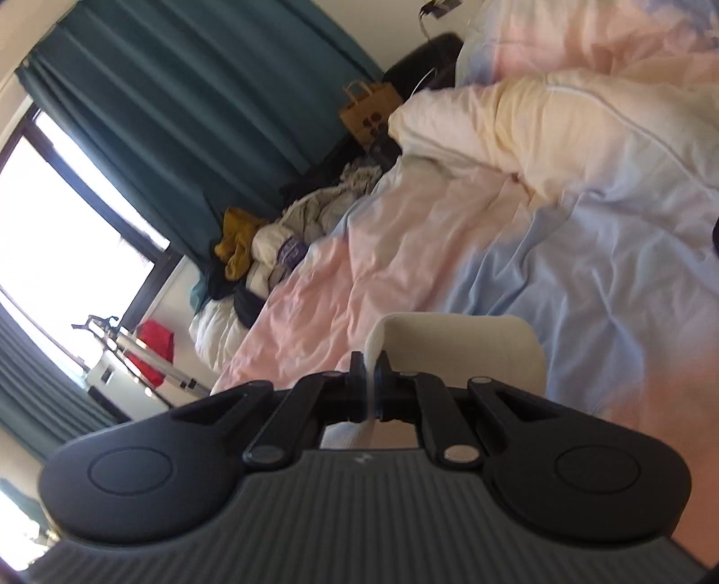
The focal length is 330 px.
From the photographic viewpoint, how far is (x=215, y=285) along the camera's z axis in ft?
4.016

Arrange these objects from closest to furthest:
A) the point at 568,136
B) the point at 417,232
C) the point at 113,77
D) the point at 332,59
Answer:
1. the point at 568,136
2. the point at 417,232
3. the point at 113,77
4. the point at 332,59

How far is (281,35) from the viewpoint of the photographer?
54.88 inches

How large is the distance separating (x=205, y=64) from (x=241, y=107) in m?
0.317

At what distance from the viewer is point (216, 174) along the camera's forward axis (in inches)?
55.48

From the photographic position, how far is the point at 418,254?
0.406 meters

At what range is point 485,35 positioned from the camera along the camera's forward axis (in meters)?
0.481

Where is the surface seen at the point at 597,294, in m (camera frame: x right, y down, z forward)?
(0.188, 0.012, 0.225)

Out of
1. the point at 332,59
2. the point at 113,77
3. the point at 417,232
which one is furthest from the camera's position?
the point at 332,59

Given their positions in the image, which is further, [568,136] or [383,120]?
[383,120]

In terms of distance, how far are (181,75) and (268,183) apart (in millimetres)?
750

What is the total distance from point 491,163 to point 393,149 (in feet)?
1.946

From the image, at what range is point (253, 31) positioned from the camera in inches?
51.89

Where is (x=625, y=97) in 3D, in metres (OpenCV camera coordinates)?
(0.236, -0.165, 0.201)

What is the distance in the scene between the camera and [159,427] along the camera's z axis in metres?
0.058

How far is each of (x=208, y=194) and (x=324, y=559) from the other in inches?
62.43

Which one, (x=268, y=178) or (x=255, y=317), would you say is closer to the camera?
(x=255, y=317)

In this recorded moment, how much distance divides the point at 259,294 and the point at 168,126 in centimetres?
96.7

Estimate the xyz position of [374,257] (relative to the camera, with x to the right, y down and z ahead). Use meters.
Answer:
(0.013, -0.030, 0.460)

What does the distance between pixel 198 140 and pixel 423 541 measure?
1676 millimetres

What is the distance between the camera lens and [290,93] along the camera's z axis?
1.486 metres

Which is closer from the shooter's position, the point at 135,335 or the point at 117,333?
the point at 117,333

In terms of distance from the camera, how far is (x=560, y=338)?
23.1 centimetres
